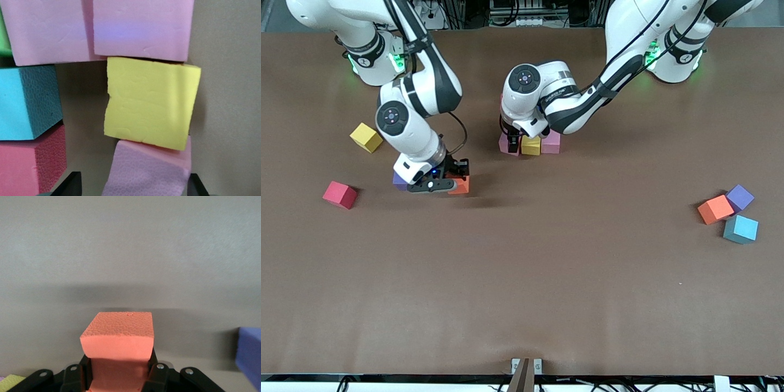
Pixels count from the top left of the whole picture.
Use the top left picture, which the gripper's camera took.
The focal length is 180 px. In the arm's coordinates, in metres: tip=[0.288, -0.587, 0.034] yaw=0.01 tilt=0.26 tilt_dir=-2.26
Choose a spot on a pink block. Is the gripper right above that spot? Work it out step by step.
Pink block: at (146, 182)
Where the gripper would land: (135, 182)
Gap right in the image ~ 0.014 m
Gap up in the image ~ 0.017 m
Image right, in the arm's axes = (cos(yaw), sin(yaw)) = (cos(0.01), sin(0.01)) = (1.000, 0.010)
Image up, in the arm's axes = (-sin(yaw), cos(yaw)) = (-0.010, 1.000)
Move = gap right * image right + gap up * image up = 0.014 * (1.000, 0.010) + 0.017 * (-0.010, 1.000) = (0.014, 0.017) m
Target = tip + move = (0.288, -0.587) + (0.014, 0.017) = (0.302, -0.570) m
Length of the move = sqrt(0.014**2 + 0.017**2) = 0.022 m
Lined up (within 0.02 m)? 0.022 >= 0.02, so no
